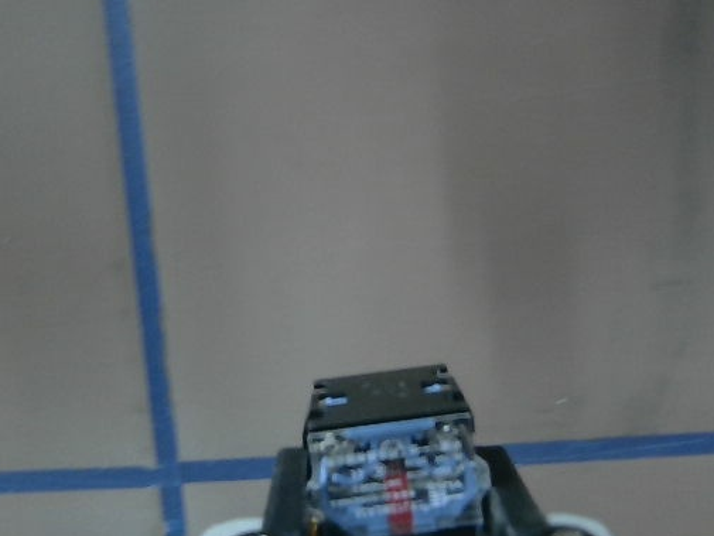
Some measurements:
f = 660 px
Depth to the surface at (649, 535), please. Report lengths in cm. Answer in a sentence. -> I'd say 28.2 centimetres.
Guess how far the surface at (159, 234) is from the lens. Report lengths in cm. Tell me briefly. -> Depth: 26.4 centimetres.
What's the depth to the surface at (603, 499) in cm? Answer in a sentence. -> The surface at (603, 499) sits about 27.9 centimetres away.
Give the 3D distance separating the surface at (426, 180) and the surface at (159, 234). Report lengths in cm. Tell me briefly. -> About 11.0 centimetres, straight-line.
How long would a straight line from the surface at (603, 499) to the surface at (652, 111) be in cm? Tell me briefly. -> Straight line: 16.0 centimetres.
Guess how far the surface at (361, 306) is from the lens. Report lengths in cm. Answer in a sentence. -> It's about 26.8 centimetres away.
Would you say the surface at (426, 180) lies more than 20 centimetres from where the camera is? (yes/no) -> Yes
